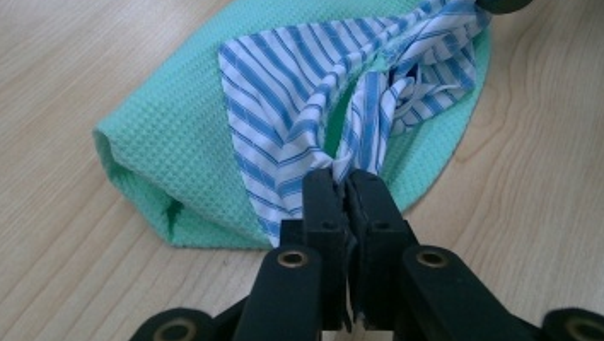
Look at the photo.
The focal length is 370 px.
Depth-wise, which is further back, the striped cloth at (323, 84) or the spot at pixel (162, 45)?
1) the striped cloth at (323, 84)
2) the spot at pixel (162, 45)
=> 2) the spot at pixel (162, 45)
Please give distance of the spot at pixel (540, 138) from the spot at pixel (58, 120).
1) 0.33m
2) 0.09m
3) 0.14m
4) 0.21m
=> 4) 0.21m
Give me the depth of the spot at pixel (540, 138).
1) 0.15m
2) 0.34m
=> 1) 0.15m
